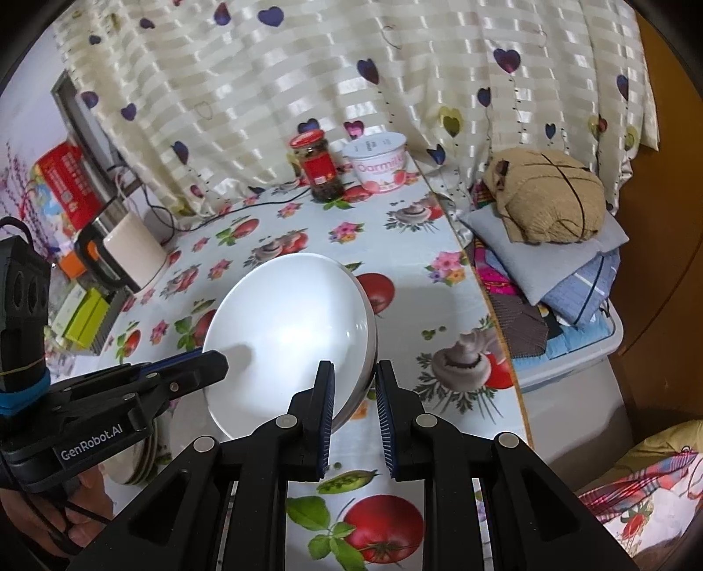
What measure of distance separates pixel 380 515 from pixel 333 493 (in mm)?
46

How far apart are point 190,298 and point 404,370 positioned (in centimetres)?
40.0

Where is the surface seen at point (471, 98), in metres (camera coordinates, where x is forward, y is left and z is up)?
(0.395, -0.244, 0.405)

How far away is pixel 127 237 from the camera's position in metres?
0.447

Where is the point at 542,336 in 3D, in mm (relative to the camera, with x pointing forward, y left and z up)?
(475, -416, -82)

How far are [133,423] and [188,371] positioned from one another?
49mm

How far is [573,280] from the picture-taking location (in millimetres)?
429

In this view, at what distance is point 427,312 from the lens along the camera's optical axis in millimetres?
282

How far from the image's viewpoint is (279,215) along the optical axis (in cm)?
52.3

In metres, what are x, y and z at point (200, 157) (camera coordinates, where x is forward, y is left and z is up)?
(0.481, 0.339, 0.318)

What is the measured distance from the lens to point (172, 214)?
0.588 metres

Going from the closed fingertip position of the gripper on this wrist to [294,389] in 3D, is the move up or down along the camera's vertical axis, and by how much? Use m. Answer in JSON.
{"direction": "down", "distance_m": 0.022}

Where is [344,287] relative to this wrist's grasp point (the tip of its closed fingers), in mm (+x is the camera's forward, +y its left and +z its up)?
(15, 4, 43)

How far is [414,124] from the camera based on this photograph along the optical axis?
1.383 feet

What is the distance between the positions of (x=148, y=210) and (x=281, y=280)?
0.749m

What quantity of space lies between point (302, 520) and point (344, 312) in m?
0.198

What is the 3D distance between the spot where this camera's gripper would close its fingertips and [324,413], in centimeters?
4.5

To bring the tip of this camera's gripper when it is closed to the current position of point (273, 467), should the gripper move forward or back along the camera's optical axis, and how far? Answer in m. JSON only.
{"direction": "back", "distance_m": 0.070}

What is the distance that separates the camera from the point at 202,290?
43.7 cm

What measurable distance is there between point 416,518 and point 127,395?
0.216m

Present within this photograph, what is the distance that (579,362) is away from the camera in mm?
456

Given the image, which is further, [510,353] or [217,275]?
[510,353]

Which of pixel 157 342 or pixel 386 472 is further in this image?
pixel 157 342

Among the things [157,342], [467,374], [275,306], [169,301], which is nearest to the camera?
[275,306]

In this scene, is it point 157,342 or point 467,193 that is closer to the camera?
point 157,342

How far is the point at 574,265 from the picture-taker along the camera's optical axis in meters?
0.417

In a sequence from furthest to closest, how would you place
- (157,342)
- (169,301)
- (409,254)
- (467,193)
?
1. (467,193)
2. (169,301)
3. (157,342)
4. (409,254)
